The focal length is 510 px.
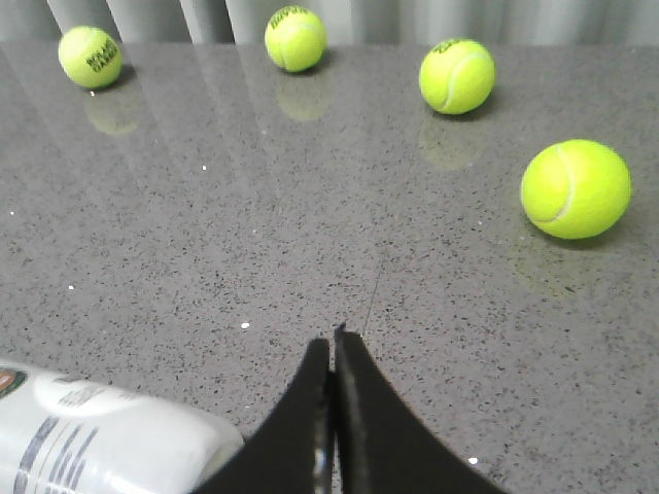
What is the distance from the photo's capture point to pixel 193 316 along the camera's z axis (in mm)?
348

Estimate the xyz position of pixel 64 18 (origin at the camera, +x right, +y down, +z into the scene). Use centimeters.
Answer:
(-37.6, -31.2, 73.5)

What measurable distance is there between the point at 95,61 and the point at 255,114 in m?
0.211

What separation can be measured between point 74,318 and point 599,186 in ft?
1.182

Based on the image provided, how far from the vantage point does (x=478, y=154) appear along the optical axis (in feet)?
1.445

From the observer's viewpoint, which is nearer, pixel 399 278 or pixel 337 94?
pixel 399 278

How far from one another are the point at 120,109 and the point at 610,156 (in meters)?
0.489

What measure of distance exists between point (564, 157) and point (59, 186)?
1.414 ft

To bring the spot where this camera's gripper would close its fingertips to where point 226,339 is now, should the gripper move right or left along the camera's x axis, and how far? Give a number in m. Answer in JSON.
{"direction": "left", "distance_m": 0.068}

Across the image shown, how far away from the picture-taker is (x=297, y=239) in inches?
15.37

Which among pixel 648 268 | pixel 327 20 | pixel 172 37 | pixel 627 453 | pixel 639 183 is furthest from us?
pixel 172 37

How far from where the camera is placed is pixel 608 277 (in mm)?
332

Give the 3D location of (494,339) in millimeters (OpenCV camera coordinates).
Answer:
(102, 63, 308)

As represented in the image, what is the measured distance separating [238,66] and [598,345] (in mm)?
496

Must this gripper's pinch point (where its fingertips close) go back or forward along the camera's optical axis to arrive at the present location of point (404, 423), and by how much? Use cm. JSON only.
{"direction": "back", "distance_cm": 3.9}

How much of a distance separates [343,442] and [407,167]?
366 millimetres

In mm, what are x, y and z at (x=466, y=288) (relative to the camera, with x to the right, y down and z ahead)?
(93, 36, 337)

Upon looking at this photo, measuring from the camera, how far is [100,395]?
222 millimetres

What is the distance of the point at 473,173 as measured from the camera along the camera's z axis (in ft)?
1.387

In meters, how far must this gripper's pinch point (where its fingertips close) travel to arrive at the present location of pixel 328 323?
0.215

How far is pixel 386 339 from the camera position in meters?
0.317

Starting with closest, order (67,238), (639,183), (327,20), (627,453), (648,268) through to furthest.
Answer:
(627,453)
(648,268)
(639,183)
(67,238)
(327,20)

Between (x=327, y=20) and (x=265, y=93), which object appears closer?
(x=265, y=93)

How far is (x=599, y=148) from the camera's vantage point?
0.330 meters

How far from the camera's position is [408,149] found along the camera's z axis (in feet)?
1.500

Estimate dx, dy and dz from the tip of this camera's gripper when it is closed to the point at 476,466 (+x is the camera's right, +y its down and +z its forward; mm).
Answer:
(73, 85, 141)

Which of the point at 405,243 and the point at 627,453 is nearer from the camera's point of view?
the point at 627,453
